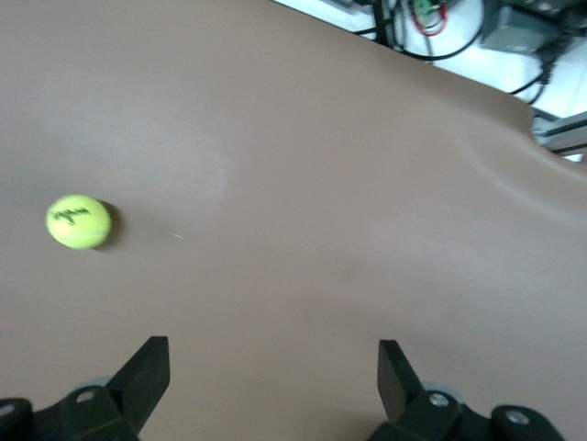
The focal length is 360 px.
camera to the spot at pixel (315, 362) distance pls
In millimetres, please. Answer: 506 mm
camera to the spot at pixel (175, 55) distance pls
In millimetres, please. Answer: 487 mm
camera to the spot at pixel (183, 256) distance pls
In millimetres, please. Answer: 496 mm
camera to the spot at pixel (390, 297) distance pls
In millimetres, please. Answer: 506 mm
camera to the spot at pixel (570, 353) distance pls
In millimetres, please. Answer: 518 mm
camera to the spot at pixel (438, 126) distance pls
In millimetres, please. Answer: 498 mm
